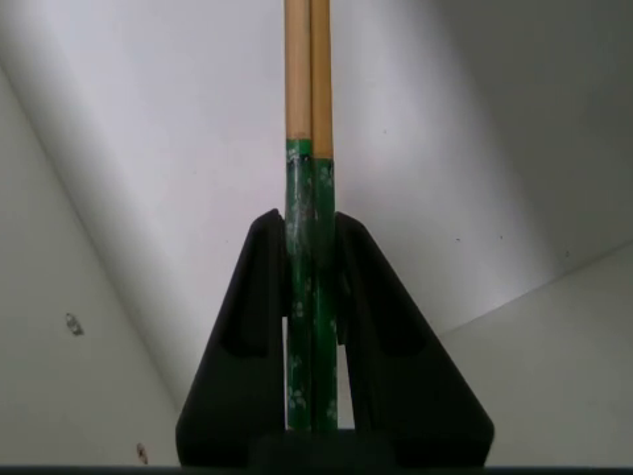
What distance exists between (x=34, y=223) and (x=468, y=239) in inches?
7.78

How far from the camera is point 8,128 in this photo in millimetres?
193

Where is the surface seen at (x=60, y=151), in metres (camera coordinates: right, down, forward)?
(-0.140, -0.047, 0.222)

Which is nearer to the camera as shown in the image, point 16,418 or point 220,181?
point 16,418

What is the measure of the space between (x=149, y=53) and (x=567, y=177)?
0.209 meters

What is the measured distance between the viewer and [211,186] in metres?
0.218

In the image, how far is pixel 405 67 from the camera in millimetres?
199

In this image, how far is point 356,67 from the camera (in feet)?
0.653

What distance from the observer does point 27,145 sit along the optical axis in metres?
0.203

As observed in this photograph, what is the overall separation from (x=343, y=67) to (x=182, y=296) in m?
0.142

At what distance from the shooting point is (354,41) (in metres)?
0.197

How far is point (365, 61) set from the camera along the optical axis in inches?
7.81

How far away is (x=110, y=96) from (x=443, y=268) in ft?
0.626

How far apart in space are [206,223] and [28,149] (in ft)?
0.316

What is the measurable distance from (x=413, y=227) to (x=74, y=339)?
0.159 metres

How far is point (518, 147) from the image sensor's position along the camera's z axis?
0.665 ft

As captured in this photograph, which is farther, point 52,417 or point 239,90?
point 239,90

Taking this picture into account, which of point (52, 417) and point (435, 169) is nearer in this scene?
point (52, 417)

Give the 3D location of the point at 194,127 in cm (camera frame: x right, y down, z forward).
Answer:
(-6.3, -5.6, 21.5)

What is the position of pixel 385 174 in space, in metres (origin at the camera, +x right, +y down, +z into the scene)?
(0.032, -0.029, 0.206)

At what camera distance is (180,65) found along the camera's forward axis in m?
0.210
